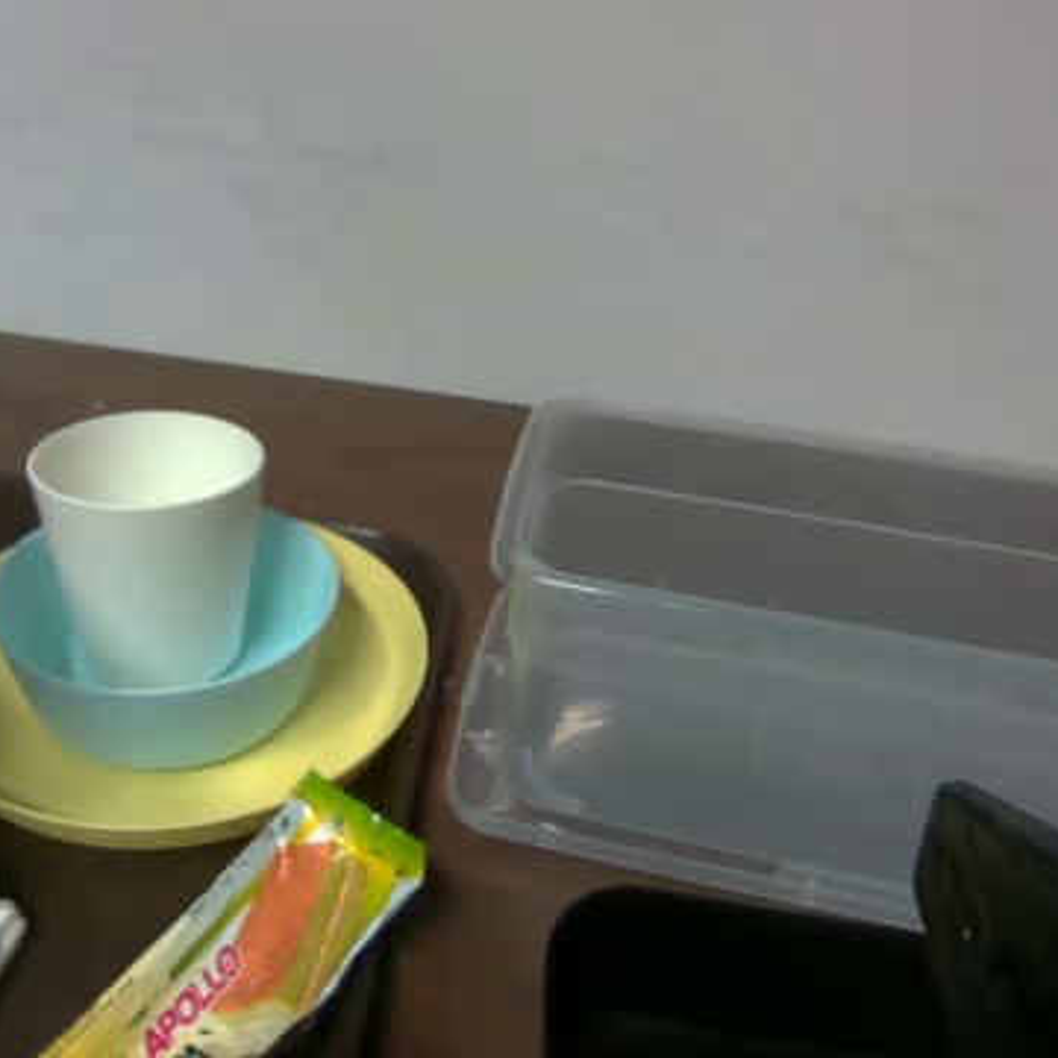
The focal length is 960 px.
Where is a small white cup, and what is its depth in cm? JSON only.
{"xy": [148, 474], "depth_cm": 34.4}
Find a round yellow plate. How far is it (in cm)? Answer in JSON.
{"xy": [63, 794], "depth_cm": 30.2}
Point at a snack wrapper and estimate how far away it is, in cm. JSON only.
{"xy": [239, 971], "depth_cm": 24.5}
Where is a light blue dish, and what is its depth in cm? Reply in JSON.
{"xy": [192, 724], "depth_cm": 30.2}
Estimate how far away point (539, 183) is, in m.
0.54
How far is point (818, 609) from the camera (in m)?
0.38
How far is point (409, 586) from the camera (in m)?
0.42
